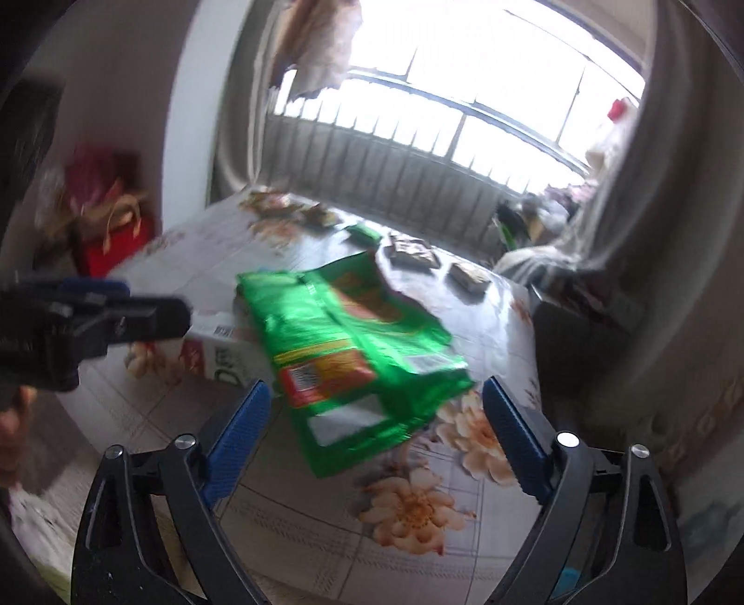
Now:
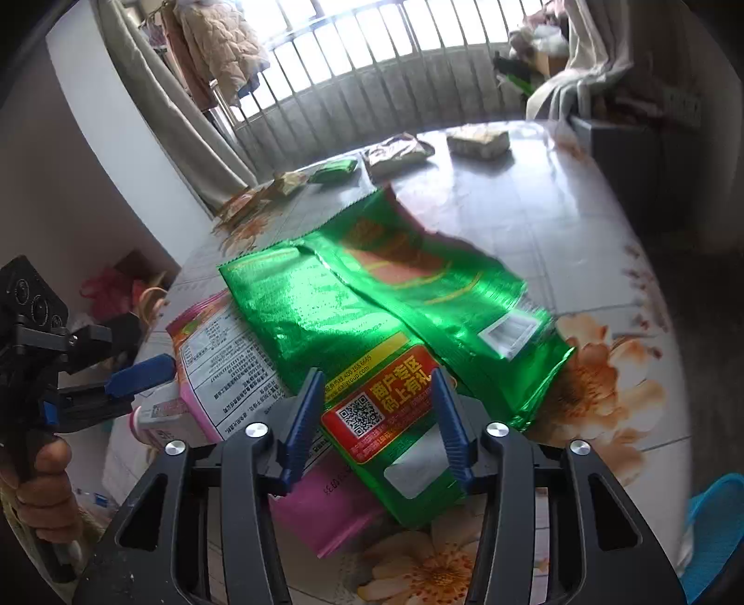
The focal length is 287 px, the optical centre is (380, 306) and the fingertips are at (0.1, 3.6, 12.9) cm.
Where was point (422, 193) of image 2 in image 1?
[422, 292]
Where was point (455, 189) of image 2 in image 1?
[442, 300]
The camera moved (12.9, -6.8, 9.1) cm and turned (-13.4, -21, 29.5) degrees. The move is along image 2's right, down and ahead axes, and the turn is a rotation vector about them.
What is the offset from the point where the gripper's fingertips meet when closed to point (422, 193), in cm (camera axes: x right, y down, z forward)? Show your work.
Same point in image 1: (422, 292)
Lens distortion: small
Corrected for the turn = (422, 292) rotated by (13.4, 21, -29.5) degrees = (507, 166)
Parallax in x = 507 - 422 = 85 px
Pixels from centre = 507 - 380 = 127 px
Depth = (focal length * move right - pixels from centre * move ahead) / parallax = (287 * 12.9 - 127 * 9.1) / 85 = (3702.3 - 1155.7) / 85 = 2546.6 / 85 = 30.0 cm
Right of the camera: about 4.7 cm
Down from the camera: about -12.5 cm
From the fingertips = (right, down, depth) - fingertips = (4.7, -12.5, 30.0) - (0.1, 3.6, 12.9) = (4.6, -16.1, 17.1) cm
Between the fingers? no
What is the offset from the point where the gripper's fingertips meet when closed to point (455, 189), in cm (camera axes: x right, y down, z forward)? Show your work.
Same point in image 1: (442, 300)
Lens distortion: small
Corrected for the turn = (442, 300) rotated by (13.4, 21, -29.5) degrees = (536, 159)
Parallax in x = 536 - 455 = 81 px
Pixels from centre = 536 - 380 = 156 px
Depth = (focal length * move right - pixels from centre * move ahead) / parallax = (287 * 12.9 - 156 * 9.1) / 81 = (3702.3 - 1419.6) / 81 = 2282.7 / 81 = 28.2 cm
Right of the camera: about 8.0 cm
Down from the camera: about -12.5 cm
From the fingertips = (right, down, depth) - fingertips = (8.0, -12.5, 28.2) - (0.1, 3.6, 12.9) = (7.9, -16.1, 15.3) cm
Between the fingers? no
